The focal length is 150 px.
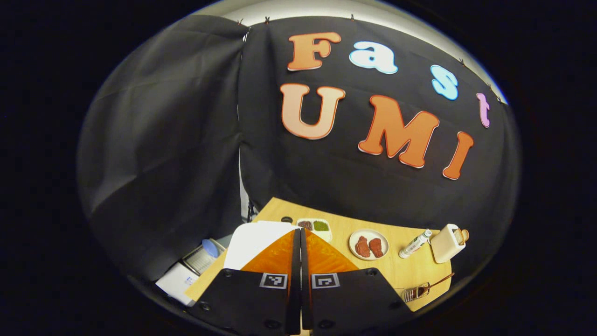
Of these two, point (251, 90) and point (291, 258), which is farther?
point (251, 90)

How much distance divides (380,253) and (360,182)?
15.95 inches

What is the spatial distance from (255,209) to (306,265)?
4.208 feet

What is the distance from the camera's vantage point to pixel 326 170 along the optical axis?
75.7 cm

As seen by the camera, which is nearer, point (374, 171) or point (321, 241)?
point (321, 241)

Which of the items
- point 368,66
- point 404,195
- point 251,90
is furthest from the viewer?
point 251,90

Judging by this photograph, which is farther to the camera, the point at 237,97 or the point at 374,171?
the point at 237,97

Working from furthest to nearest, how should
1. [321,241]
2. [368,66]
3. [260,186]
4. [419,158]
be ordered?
1. [260,186]
2. [419,158]
3. [368,66]
4. [321,241]

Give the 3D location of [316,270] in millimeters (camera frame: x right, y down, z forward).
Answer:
(12, 75, 76)

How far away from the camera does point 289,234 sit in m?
0.13

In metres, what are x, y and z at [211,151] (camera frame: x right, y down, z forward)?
(-0.476, -0.117, 0.713)

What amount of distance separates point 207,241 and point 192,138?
0.79 metres

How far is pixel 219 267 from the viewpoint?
36.0cm

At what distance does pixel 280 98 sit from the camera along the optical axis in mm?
732

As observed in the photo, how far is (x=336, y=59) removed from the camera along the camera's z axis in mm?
506

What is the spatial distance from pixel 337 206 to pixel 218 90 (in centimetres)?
99.7

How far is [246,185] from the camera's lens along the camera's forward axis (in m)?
1.10

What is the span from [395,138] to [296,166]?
542 millimetres

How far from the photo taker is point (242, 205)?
1223 millimetres

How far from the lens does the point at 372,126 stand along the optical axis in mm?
578

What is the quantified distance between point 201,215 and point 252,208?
1.890 feet

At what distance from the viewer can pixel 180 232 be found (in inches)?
20.91

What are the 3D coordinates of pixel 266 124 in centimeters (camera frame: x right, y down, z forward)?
(-18.9, -30.8, 83.0)
